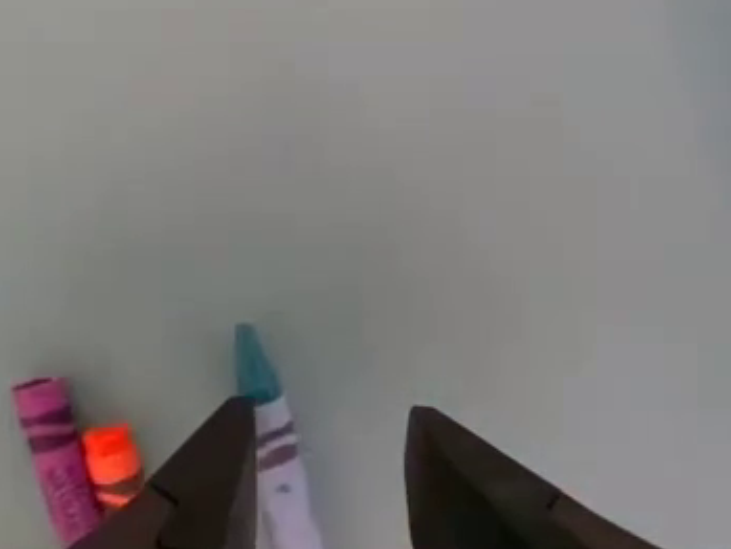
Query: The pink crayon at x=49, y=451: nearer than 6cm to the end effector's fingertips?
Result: yes
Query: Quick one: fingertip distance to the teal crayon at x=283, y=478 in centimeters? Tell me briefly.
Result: Measured at the fingertips, my distance to the teal crayon at x=283, y=478 is 1.3cm.
